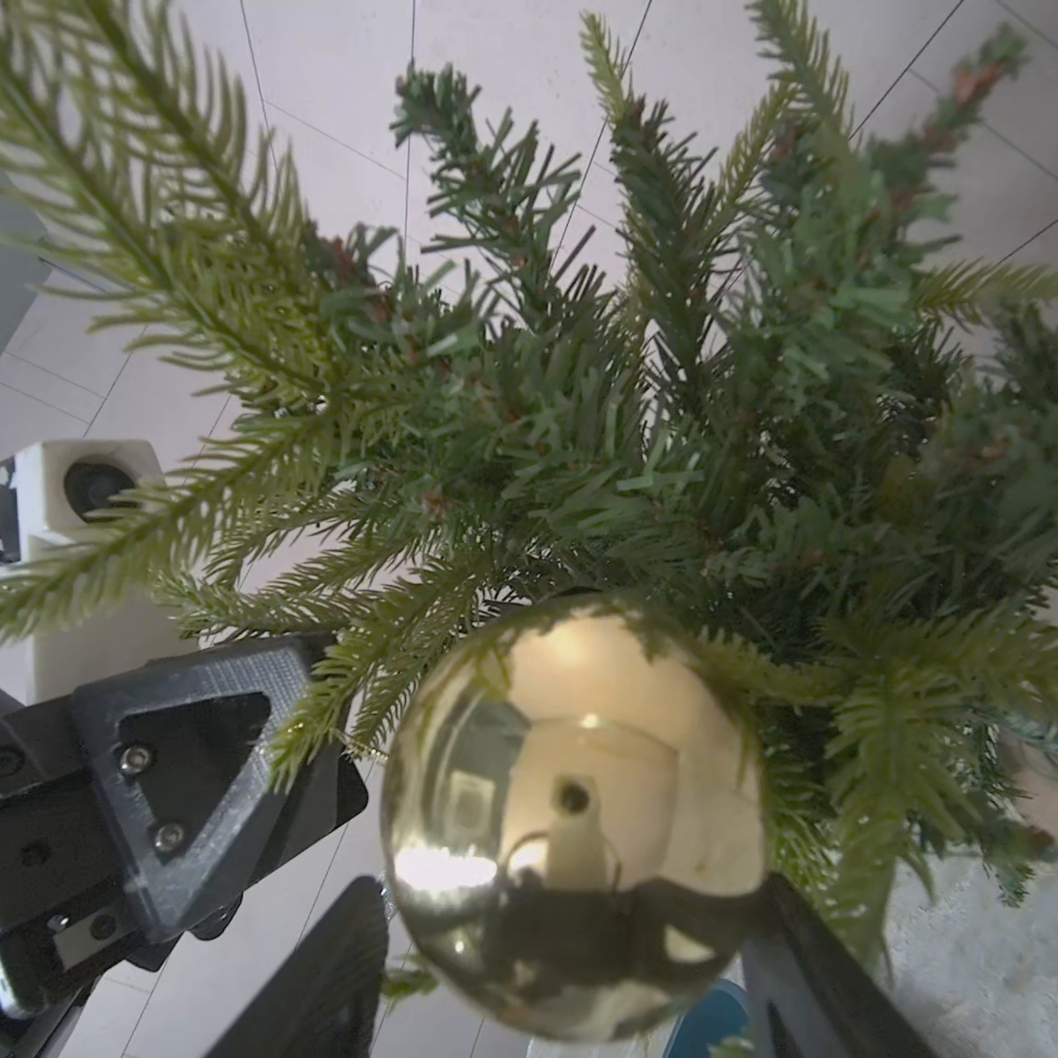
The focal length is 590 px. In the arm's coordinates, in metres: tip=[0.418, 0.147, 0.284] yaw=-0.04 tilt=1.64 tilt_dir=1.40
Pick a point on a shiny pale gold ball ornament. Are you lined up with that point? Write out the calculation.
Shiny pale gold ball ornament: pixel (573, 821)
Going straight down, the gripper lands: right of the picture
Offset right in the picture ≈ 0.023 m (measured in the arm's xy plane; from this camera angle, the point appears left of the landing spot)
Offset up in the picture ≈ -0.013 m
Picture right, in the arm's axes = (cos(yaw), sin(yaw)) = (cos(-0.04), sin(-0.04)) = (0.999, -0.040)
Picture up, in the arm's axes = (-sin(yaw), cos(yaw)) = (0.040, 0.999)
Move = offset right * picture right + offset up * picture up = 0.023 * (0.999, -0.040) + (-0.013) * (0.040, 0.999) = (0.022, -0.014) m
Goal = tip + move = (0.418, 0.147) + (0.022, -0.014) = (0.440, 0.133) m
Distance to move = sqrt(0.022^2 + (-0.014)^2) = 0.026 m
Lined up (within 0.02 m)? 0.026 >= 0.02, so no
